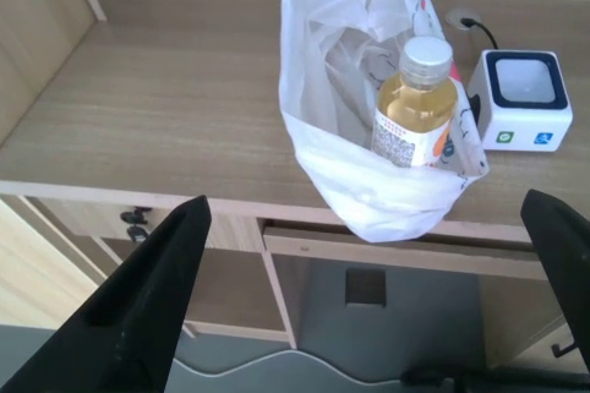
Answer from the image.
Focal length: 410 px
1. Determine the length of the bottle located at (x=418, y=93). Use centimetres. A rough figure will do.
11
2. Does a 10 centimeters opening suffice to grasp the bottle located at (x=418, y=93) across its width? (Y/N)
Y
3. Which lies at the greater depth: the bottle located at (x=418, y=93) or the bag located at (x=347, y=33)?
bag
